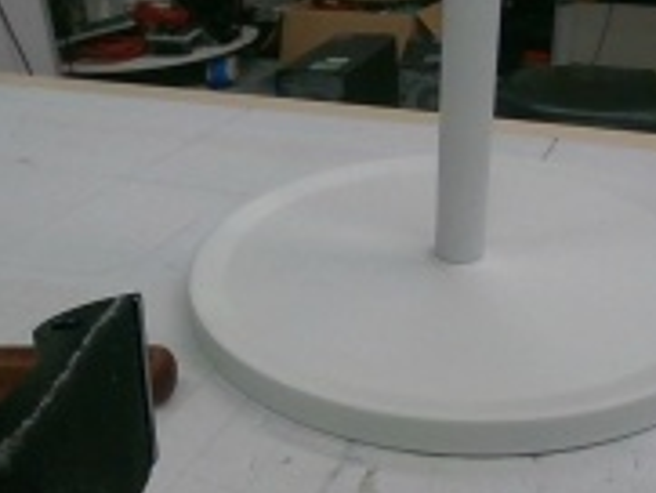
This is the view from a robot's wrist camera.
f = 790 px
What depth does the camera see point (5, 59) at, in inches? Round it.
Depth: 95 inches.
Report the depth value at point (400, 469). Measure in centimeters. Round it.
About 21 centimeters.
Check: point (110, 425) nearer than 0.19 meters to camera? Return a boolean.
true
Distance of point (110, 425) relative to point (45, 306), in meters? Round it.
Estimated: 0.23 meters.
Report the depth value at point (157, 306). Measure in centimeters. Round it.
Around 30 centimeters.
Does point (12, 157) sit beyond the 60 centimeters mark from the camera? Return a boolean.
false
